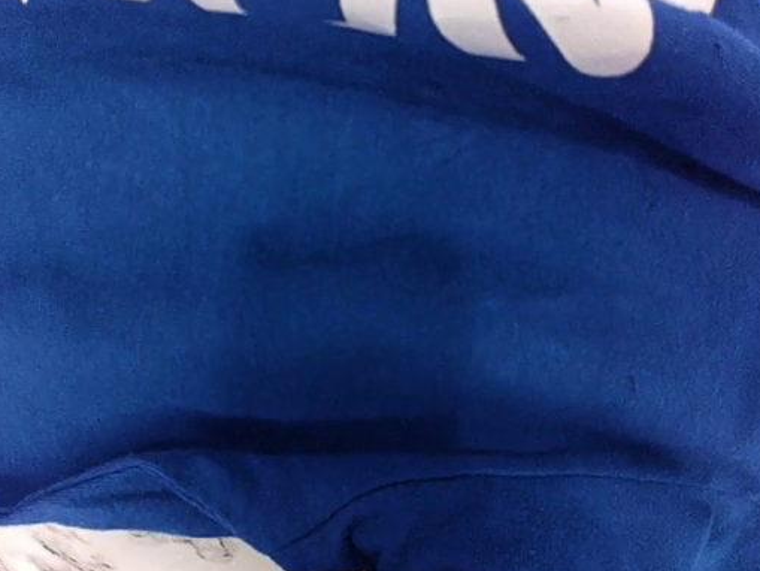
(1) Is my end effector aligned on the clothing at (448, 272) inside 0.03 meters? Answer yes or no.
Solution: no
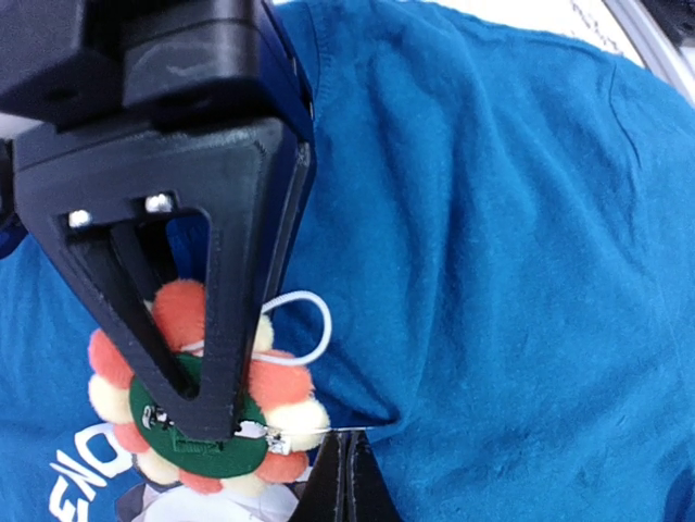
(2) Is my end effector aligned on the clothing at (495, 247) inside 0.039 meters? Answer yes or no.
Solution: no
